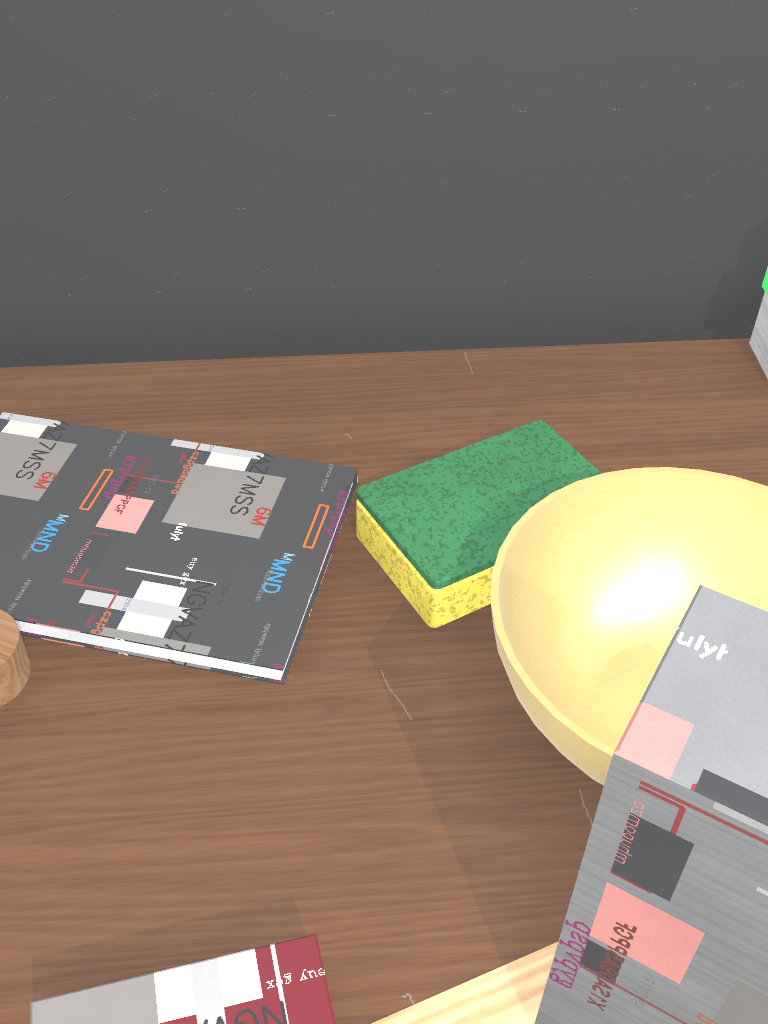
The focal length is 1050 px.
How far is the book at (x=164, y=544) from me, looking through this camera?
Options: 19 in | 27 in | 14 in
19 in
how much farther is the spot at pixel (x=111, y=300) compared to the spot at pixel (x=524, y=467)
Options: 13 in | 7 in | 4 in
4 in
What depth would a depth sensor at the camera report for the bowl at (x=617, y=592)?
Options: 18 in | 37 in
18 in
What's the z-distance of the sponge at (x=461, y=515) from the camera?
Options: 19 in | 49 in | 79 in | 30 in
19 in
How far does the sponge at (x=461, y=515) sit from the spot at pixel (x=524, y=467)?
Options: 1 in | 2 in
2 in
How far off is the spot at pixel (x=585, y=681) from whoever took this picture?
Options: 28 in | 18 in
18 in
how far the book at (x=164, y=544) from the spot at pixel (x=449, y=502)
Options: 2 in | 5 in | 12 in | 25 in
5 in
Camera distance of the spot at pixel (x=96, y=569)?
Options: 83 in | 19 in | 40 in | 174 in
19 in
